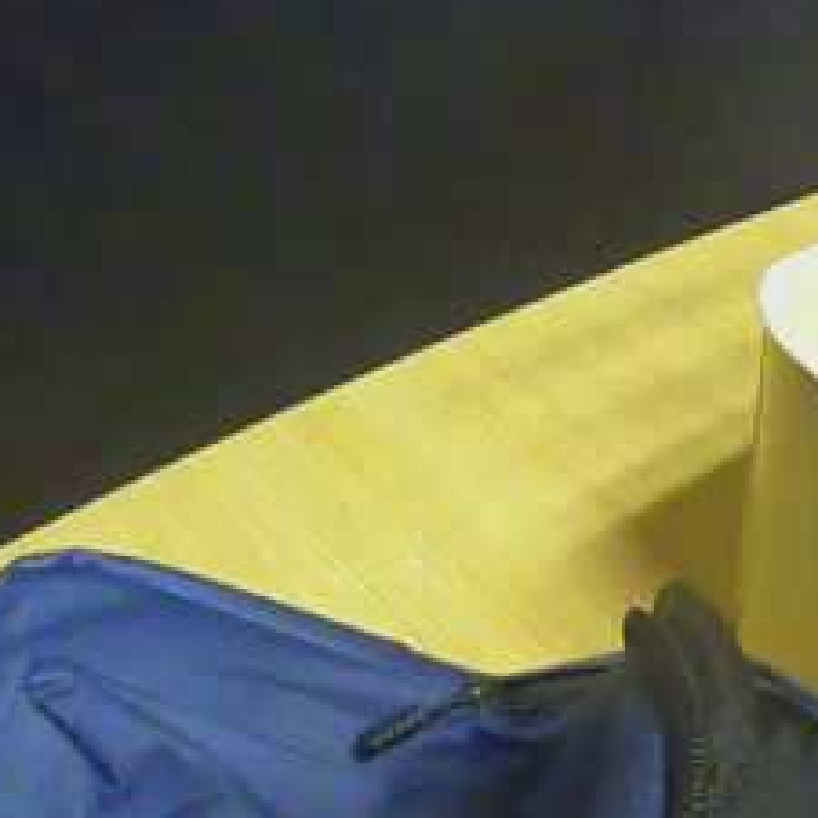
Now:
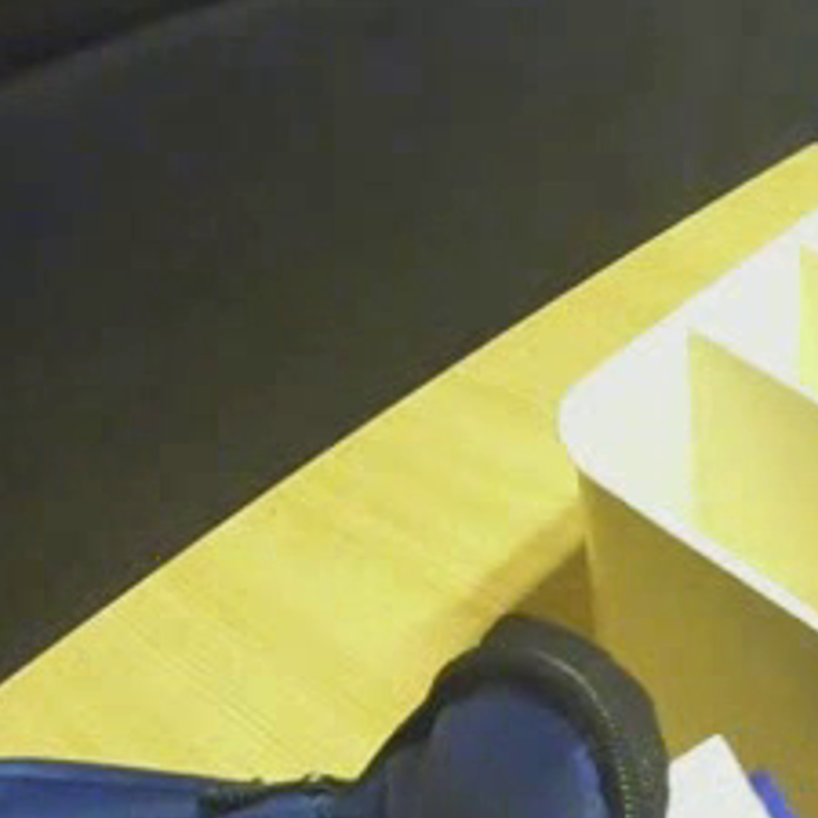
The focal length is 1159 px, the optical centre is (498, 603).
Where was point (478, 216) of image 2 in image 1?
[687, 116]
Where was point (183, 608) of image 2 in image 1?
[310, 452]
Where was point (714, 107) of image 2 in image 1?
out of view
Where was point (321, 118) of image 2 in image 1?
out of view
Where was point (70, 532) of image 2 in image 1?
[209, 356]
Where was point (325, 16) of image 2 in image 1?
out of view
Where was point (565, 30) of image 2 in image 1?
out of view
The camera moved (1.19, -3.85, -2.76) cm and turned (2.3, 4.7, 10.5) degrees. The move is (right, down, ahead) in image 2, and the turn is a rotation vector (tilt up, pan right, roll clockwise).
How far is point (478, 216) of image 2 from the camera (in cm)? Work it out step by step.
Same point in image 1: (687, 116)
Lens distortion: too large to triangulate
Estimated depth ≈ 60.1 cm
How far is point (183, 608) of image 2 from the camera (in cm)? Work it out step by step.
Same point in image 1: (310, 452)
Lens distortion: too large to triangulate
Estimated depth ≈ 56.0 cm
